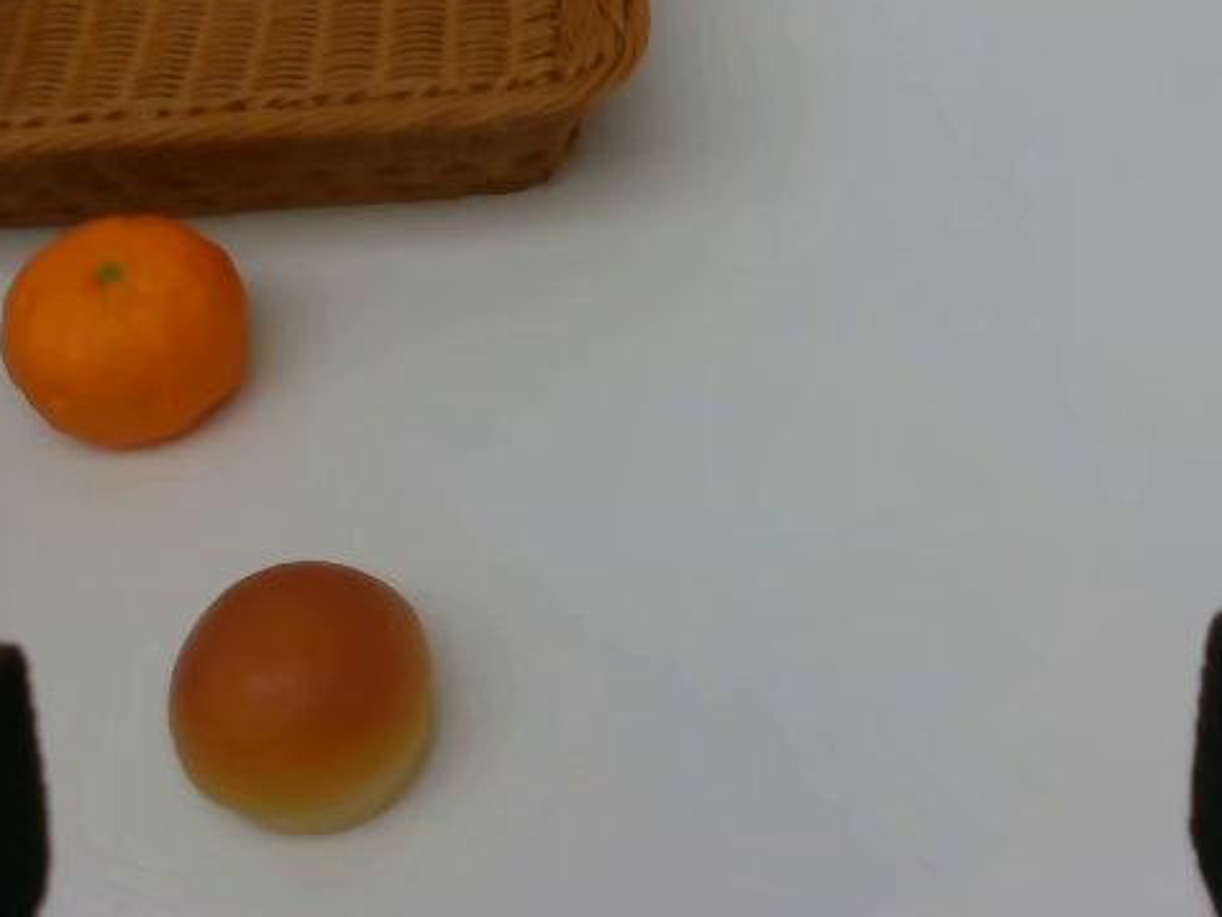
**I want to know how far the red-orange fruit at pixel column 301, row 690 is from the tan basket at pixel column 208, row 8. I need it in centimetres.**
31.4 cm

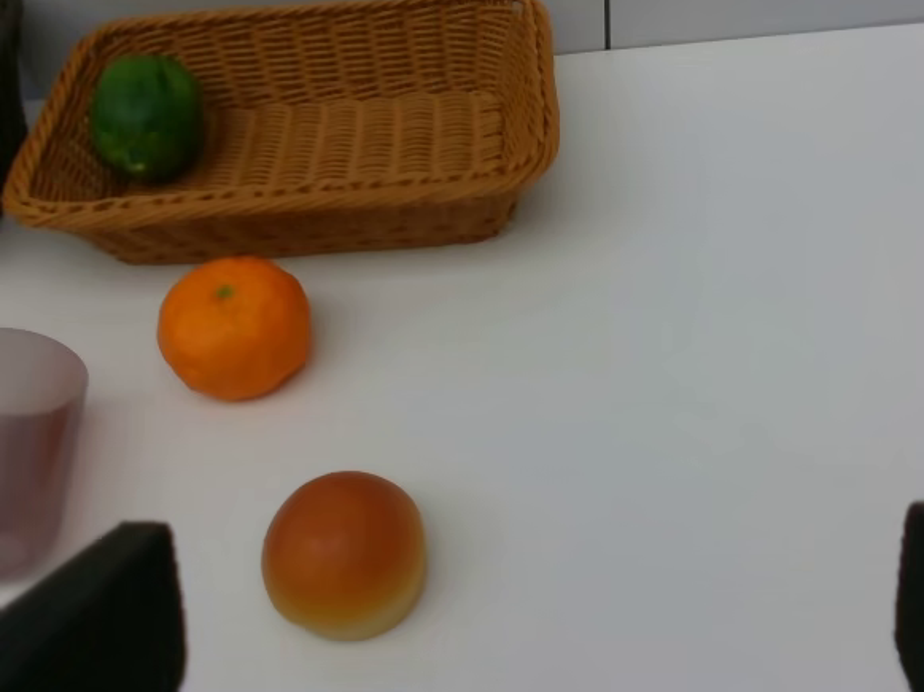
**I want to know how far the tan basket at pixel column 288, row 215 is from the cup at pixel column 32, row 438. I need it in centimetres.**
16.2 cm

